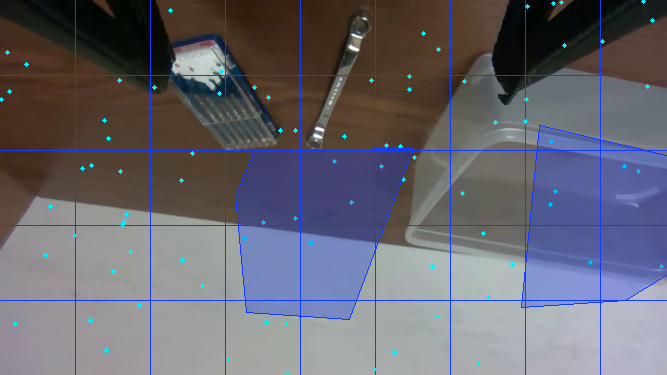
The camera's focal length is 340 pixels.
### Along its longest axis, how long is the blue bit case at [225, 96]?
In real life, the blue bit case at [225, 96] is about 13.4 centimetres long.

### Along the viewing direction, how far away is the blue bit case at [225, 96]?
The picture puts the blue bit case at [225, 96] at a depth of 33.5 centimetres.

